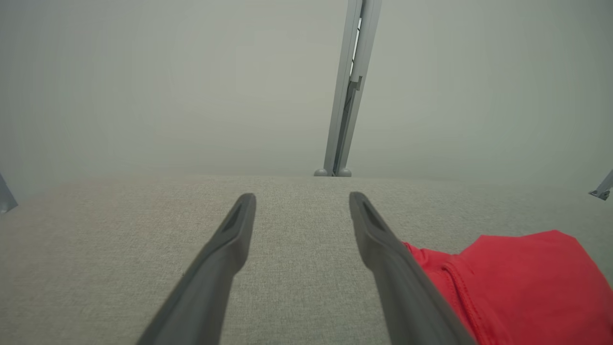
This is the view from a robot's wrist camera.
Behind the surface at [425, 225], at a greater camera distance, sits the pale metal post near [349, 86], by 32.3 centimeters.
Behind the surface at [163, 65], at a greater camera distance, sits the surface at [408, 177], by 23.0 centimeters.
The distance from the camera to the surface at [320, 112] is 63.7 centimeters.
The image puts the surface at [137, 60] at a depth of 53.1 centimeters.
